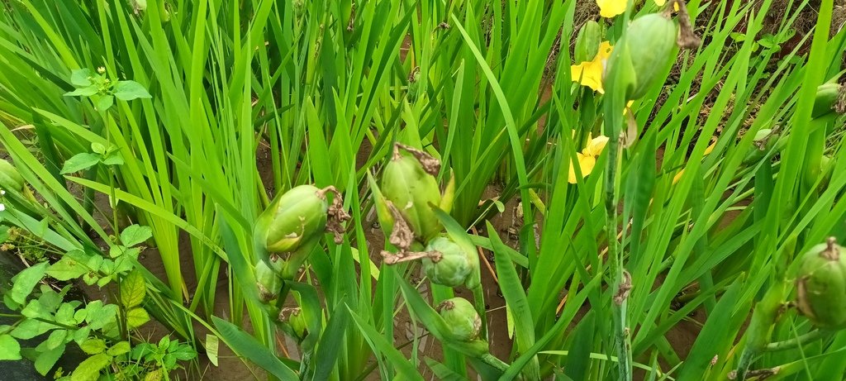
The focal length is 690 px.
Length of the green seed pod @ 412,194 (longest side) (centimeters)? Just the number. 4.0
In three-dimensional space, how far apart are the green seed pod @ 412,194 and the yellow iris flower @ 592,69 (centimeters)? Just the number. 26.4
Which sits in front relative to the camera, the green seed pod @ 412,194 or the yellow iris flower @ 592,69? green seed pod
